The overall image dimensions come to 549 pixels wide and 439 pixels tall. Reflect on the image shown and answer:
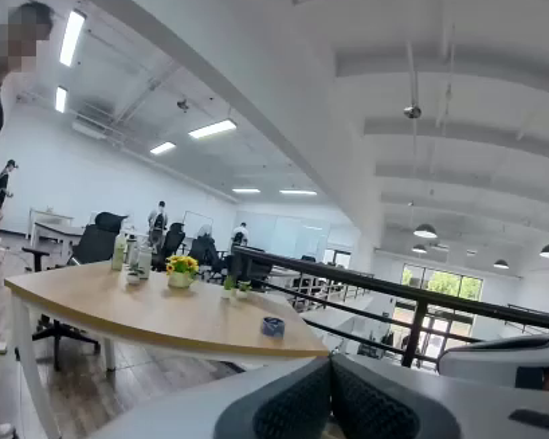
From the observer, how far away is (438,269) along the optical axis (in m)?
4.626

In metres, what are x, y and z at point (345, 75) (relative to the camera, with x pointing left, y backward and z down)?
(-0.841, -2.450, -2.000)

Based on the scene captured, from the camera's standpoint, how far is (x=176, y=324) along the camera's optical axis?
59.1 cm

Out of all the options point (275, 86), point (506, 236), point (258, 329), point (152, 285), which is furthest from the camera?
point (506, 236)

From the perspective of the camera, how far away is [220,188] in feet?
22.207

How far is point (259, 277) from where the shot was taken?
2.167m

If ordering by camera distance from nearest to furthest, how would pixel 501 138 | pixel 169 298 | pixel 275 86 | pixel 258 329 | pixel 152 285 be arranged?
pixel 258 329, pixel 169 298, pixel 152 285, pixel 275 86, pixel 501 138

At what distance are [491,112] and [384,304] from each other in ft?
20.791

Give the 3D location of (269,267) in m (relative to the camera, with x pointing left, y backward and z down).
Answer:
(0.072, -2.287, 0.543)

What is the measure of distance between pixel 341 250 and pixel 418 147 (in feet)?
10.567

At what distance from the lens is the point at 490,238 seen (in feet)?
12.929

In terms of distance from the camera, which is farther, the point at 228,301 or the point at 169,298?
the point at 228,301

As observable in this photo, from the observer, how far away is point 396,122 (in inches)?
122.32

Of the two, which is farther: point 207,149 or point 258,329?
point 207,149

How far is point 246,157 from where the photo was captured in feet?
19.486

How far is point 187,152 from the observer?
19.862 feet

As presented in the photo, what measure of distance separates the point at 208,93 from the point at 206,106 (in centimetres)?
44.5

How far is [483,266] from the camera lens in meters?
3.931

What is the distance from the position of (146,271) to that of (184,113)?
14.770 feet

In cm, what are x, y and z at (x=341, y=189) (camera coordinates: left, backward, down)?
(-110.0, -330.4, -52.4)

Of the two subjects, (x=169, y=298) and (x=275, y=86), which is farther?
(x=275, y=86)

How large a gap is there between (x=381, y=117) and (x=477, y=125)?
1660 mm

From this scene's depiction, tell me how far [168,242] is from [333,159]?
9.484 feet
